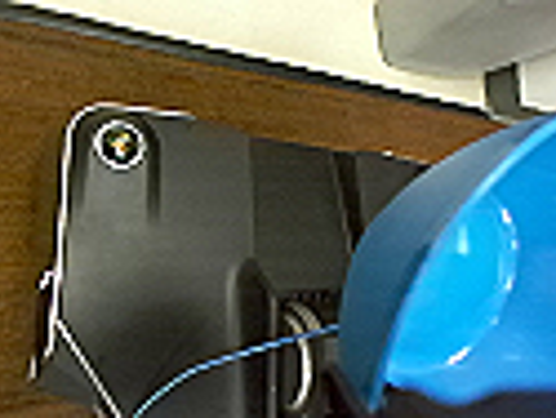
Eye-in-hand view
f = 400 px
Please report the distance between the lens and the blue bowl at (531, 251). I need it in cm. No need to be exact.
Roughly 20 centimeters from the viewpoint.
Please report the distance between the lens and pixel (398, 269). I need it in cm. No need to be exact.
Roughly 16 centimeters from the viewpoint.
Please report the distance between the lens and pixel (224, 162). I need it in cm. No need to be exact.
Roughly 54 centimeters from the viewpoint.
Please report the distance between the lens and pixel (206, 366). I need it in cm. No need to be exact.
Roughly 45 centimeters from the viewpoint.
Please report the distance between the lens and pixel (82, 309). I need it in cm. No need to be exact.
Roughly 42 centimeters from the viewpoint.
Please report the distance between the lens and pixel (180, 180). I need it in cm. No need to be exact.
Roughly 51 centimeters from the viewpoint.
